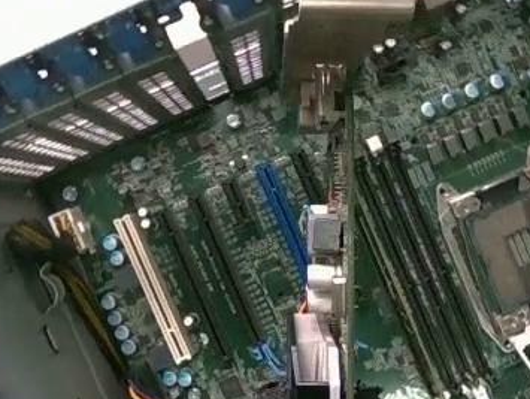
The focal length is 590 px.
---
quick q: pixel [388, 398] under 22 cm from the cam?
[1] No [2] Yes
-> 1
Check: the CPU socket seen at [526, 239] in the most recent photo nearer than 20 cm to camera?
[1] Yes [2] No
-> 2
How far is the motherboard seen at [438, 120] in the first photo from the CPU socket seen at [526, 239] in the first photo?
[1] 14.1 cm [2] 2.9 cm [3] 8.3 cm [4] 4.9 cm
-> 3
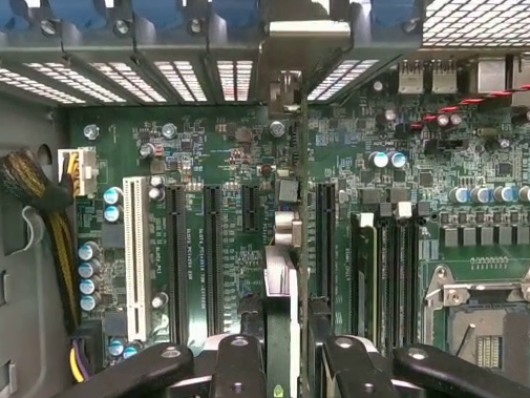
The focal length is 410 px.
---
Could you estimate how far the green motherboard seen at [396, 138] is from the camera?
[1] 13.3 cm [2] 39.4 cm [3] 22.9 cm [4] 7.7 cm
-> 3
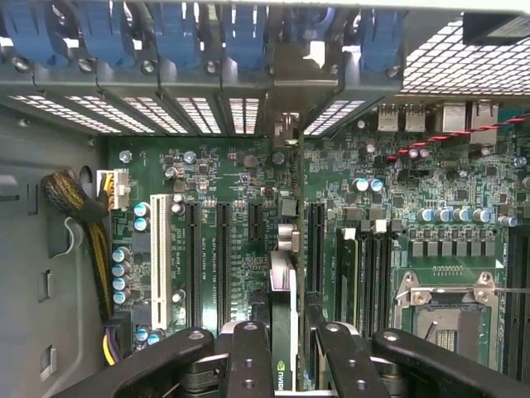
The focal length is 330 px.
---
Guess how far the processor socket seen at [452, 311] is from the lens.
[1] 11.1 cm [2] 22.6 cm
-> 2
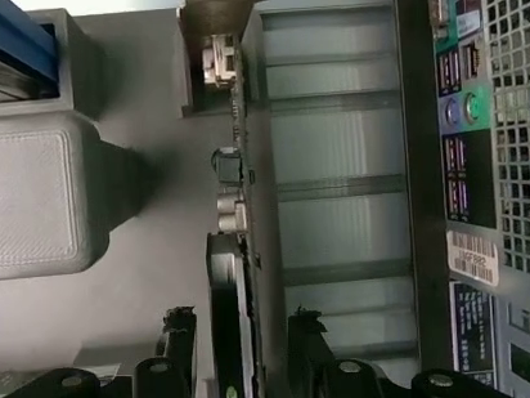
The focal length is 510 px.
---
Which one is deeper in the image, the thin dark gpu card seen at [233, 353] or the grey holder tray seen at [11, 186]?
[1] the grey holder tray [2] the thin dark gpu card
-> 2
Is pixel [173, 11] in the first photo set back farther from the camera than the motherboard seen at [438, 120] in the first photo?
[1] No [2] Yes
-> 1
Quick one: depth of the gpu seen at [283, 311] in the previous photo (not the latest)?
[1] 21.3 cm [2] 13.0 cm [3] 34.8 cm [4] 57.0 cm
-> 2
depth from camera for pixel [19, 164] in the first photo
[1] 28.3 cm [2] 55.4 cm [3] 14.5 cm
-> 1
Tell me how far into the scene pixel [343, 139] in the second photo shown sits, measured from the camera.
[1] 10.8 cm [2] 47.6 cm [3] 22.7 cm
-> 3
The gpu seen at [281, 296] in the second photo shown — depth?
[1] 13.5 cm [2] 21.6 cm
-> 1
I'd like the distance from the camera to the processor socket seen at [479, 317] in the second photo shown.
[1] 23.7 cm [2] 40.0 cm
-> 1
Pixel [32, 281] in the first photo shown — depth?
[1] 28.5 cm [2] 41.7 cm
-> 1
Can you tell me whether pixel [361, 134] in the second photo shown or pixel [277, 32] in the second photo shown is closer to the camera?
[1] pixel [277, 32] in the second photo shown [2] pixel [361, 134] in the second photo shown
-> 1
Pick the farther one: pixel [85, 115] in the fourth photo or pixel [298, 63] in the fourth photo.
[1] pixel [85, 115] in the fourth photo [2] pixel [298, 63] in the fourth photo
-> 2
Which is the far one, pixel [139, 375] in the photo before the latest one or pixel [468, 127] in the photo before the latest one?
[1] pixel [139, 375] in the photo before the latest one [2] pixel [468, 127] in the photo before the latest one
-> 2
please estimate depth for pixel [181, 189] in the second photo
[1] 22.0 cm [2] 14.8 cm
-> 1
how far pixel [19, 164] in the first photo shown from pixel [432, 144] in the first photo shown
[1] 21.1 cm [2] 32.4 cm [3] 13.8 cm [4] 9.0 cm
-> 1
